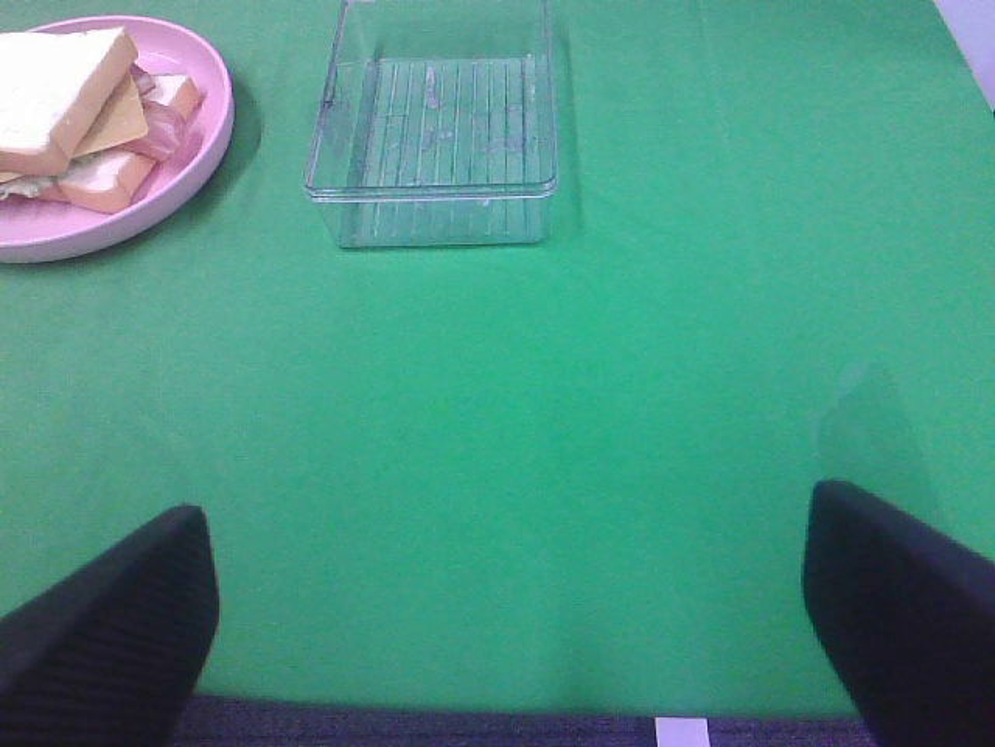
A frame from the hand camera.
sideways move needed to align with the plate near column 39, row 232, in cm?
25.3 centimetres to the left

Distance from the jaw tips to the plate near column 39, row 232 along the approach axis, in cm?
34.4 centimetres

